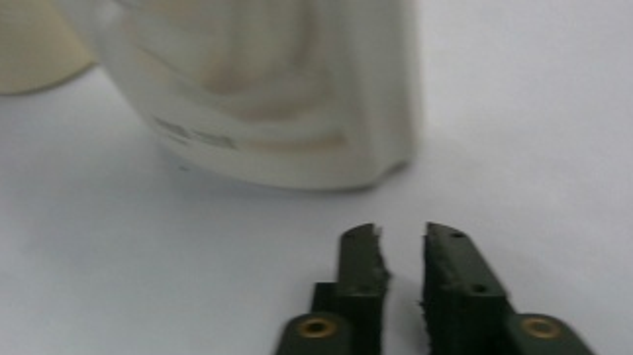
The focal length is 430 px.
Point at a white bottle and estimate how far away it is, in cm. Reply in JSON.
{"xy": [267, 83], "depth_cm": 10.0}
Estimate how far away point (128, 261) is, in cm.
13.6
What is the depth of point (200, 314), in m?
0.126
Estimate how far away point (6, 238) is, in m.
0.145
